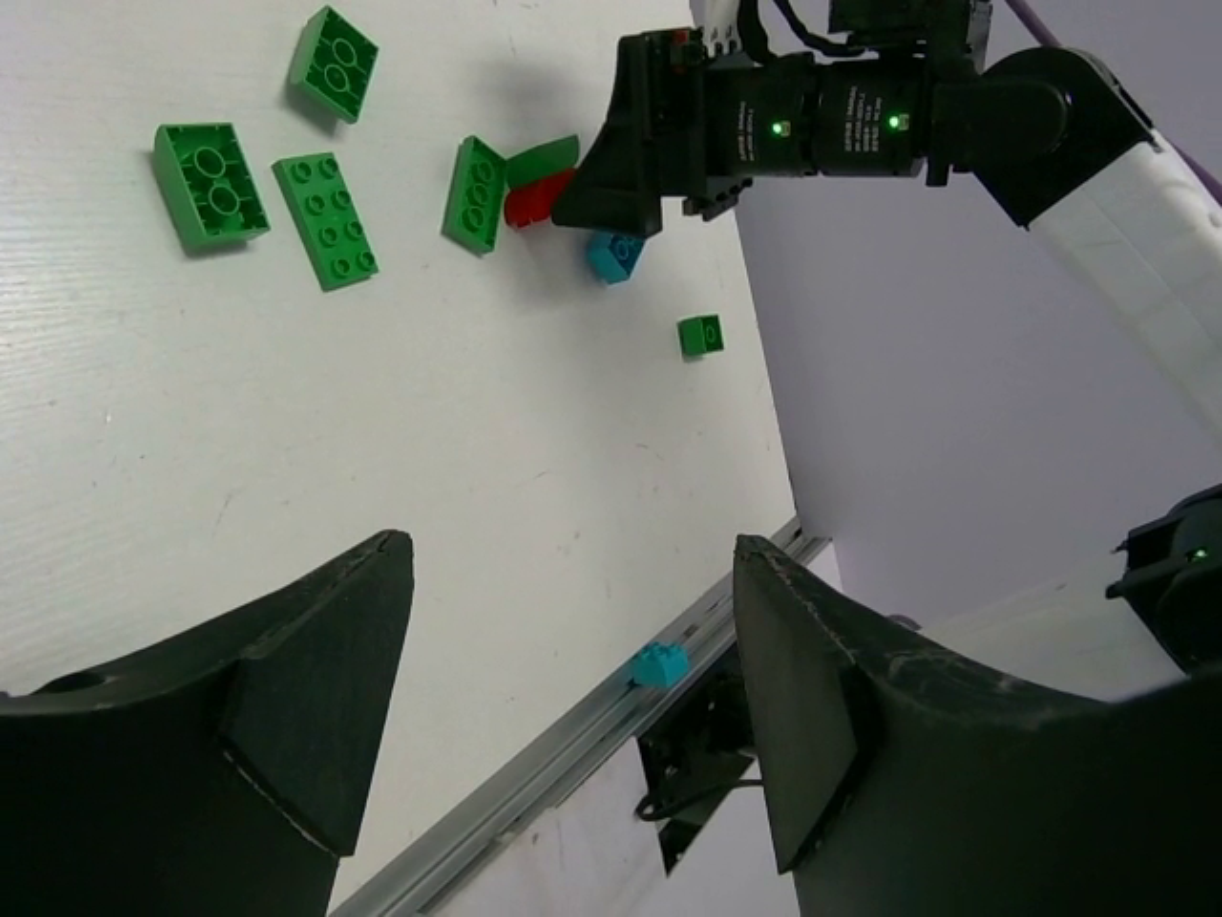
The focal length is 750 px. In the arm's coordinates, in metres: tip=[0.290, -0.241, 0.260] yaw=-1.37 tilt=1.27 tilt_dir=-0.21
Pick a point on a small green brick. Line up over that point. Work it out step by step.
Small green brick: at (554, 157)
Going straight down, the gripper lands at: (109, 576)
Offset right in the image ≈ 0.208 m
Offset up in the image ≈ 0.271 m
Image right, in the arm's axes = (cos(yaw), sin(yaw)) = (cos(-1.37), sin(-1.37)) = (0.199, -0.980)
Image up, in the arm's axes = (-sin(yaw), cos(yaw)) = (0.980, 0.199)
Move = offset right * image right + offset up * image up = 0.208 * (0.199, -0.980) + 0.271 * (0.980, 0.199) = (0.307, -0.150) m
Goal = tip + move = (0.290, -0.241) + (0.307, -0.150) = (0.597, -0.391) m
Length of the move = sqrt(0.307^2 + (-0.150)^2) = 0.342 m
Lined up before the move (within 0.02 m)? 0.342 >= 0.02, so no
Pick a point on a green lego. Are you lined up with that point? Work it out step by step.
Green lego: at (312, 182)
Going straight down, the gripper lands at: (109, 576)
Offset right in the image ≈ 0.062 m
Offset up in the image ≈ 0.196 m
Image right, in the arm's axes = (cos(yaw), sin(yaw)) = (cos(-1.37), sin(-1.37)) = (0.199, -0.980)
Image up, in the arm's axes = (-sin(yaw), cos(yaw)) = (0.980, 0.199)
Move = offset right * image right + offset up * image up = 0.062 * (0.199, -0.980) + 0.196 * (0.980, 0.199) = (0.204, -0.022) m
Goal = tip + move = (0.290, -0.241) + (0.204, -0.022) = (0.494, -0.263) m
Length of the move = sqrt(0.204^2 + (-0.022)^2) = 0.205 m
Lined up (within 0.02 m)? 0.205 >= 0.02, so no
